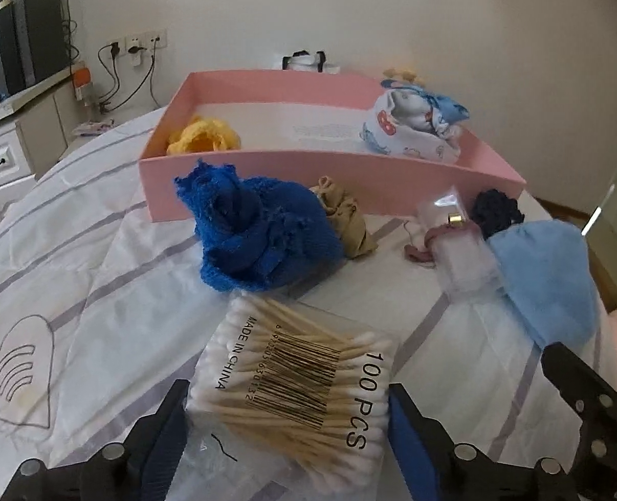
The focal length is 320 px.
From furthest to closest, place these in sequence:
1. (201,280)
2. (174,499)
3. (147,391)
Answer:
(201,280)
(147,391)
(174,499)

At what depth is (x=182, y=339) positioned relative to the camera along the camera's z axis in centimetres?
14.8

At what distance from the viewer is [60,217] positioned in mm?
202

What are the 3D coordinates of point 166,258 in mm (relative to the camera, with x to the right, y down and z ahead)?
(-87, 3, 186)

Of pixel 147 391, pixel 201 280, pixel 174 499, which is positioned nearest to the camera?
pixel 174 499

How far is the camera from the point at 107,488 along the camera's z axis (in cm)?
4.9

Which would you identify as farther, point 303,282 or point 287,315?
point 303,282

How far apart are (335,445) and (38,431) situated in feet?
0.47

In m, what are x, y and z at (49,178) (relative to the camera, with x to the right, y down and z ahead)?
(-0.251, -0.085, 0.242)

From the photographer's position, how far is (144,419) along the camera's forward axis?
8.0 centimetres

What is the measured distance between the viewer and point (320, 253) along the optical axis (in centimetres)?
17.0

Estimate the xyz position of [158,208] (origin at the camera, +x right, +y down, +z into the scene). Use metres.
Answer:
(-0.100, -0.031, 0.202)

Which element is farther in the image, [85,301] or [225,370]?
[85,301]

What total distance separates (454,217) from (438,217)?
0.01m

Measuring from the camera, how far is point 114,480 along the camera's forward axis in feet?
0.17

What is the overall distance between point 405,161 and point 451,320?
4.26 inches

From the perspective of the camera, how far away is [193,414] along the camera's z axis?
0.309ft

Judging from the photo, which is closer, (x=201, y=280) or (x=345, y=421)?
(x=345, y=421)

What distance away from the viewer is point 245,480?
4.00 inches

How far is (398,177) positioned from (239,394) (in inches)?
7.01

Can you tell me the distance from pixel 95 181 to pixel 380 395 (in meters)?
0.28

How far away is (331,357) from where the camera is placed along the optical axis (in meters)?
0.12

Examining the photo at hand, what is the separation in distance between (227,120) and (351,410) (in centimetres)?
33.4
